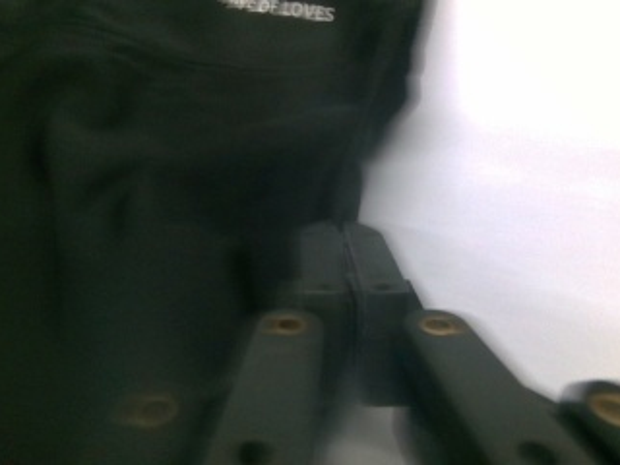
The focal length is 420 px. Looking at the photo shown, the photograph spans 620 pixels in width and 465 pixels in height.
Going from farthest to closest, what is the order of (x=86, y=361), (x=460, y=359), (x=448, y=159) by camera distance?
(x=448, y=159) → (x=86, y=361) → (x=460, y=359)

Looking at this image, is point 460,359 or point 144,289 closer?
point 460,359

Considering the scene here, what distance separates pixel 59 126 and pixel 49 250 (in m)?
0.05

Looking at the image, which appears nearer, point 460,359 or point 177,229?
point 460,359

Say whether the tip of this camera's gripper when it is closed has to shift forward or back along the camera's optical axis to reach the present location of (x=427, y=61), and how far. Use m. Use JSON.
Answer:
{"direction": "forward", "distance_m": 0.038}

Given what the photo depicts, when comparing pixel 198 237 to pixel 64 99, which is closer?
pixel 198 237

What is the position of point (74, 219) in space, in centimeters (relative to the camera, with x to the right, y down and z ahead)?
(-6.7, -0.4, 11.7)

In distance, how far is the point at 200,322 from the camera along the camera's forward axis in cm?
9.7

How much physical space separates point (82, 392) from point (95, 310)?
0.02m

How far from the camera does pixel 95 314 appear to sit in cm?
10.0

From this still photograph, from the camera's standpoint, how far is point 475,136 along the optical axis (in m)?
0.13

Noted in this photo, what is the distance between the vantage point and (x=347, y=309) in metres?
0.08

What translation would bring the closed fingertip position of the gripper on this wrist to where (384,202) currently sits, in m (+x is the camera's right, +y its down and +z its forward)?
(0.014, -0.014, 0.000)

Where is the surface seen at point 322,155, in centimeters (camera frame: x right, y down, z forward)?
(0.3, -2.1, 11.6)

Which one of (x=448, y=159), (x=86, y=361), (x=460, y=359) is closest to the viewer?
(x=460, y=359)

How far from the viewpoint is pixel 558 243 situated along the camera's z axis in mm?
113

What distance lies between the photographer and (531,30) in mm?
157

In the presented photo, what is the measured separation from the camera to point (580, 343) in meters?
0.10

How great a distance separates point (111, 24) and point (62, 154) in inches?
2.56

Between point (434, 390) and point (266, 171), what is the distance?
0.248 feet

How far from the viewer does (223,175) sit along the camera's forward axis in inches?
4.65

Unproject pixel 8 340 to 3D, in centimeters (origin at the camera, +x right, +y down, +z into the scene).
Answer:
(-7.5, 2.7, 10.3)

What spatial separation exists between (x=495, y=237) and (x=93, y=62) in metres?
0.15

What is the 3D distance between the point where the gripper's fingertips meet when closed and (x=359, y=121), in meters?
0.04

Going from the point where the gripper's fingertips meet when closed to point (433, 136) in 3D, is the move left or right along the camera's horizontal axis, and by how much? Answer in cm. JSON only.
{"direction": "right", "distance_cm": 3.3}

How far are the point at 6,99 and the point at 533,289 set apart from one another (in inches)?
7.42

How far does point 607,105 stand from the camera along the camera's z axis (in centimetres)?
13.5
